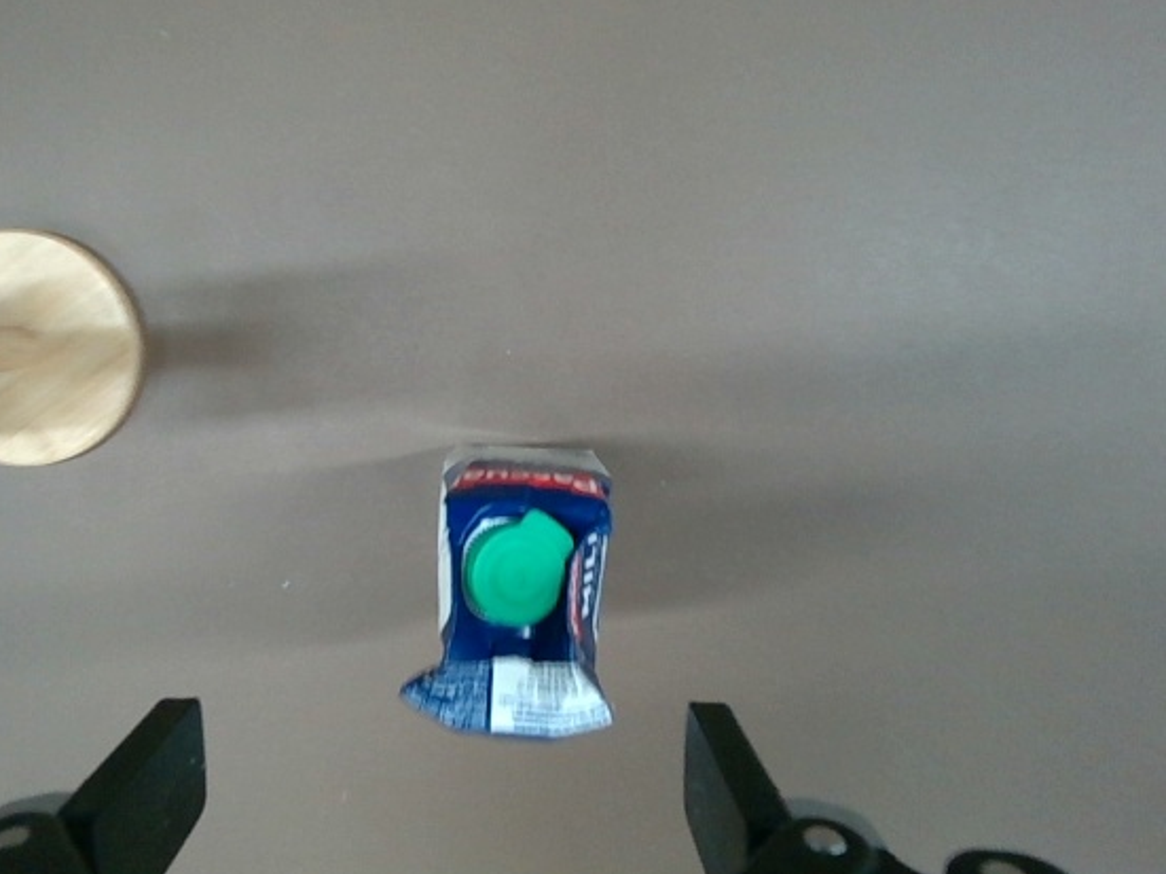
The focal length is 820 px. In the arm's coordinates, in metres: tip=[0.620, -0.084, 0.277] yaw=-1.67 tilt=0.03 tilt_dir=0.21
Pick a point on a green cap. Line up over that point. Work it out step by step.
Green cap: pixel (515, 559)
Going straight down, the gripper lands at: (466, 621)
Offset right in the picture ≈ 0.016 m
Offset up in the picture ≈ 0.021 m
Picture right, in the arm's axes = (cos(yaw), sin(yaw)) = (cos(-1.67), sin(-1.67)) = (-0.099, -0.995)
Picture up, in the arm's axes = (-sin(yaw), cos(yaw)) = (0.995, -0.099)
Move = offset right × picture right + offset up × picture up = 0.016 × (-0.099, -0.995) + 0.021 × (0.995, -0.099) = (0.019, -0.018) m
Goal = tip + move = (0.620, -0.084) + (0.019, -0.018) = (0.639, -0.102) m
Distance to move = √(0.019² + (-0.018)²) = 0.026 m
Lined up before the move (within 0.02 m)? 0.026 ≥ 0.02, so no
